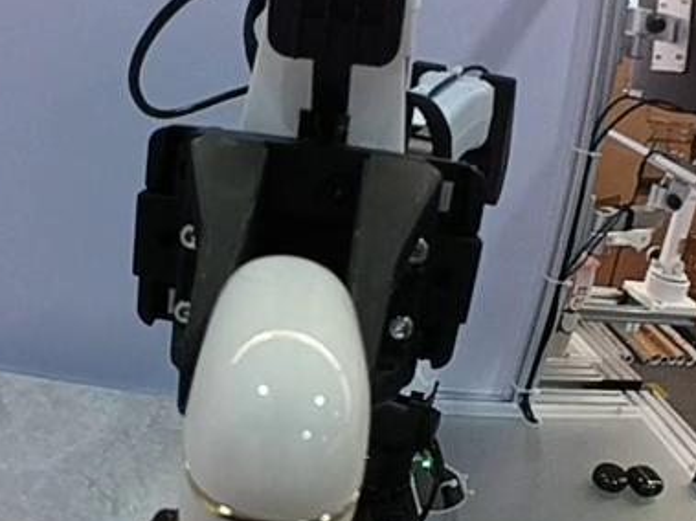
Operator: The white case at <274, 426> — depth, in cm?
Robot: 6.7 cm
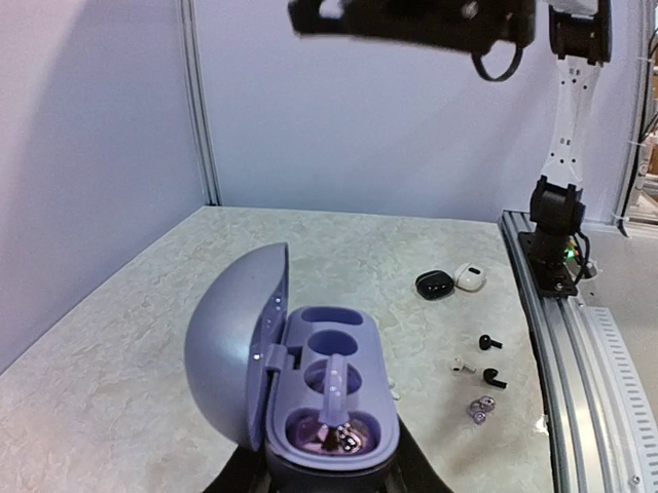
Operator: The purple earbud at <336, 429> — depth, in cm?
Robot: 5.9 cm
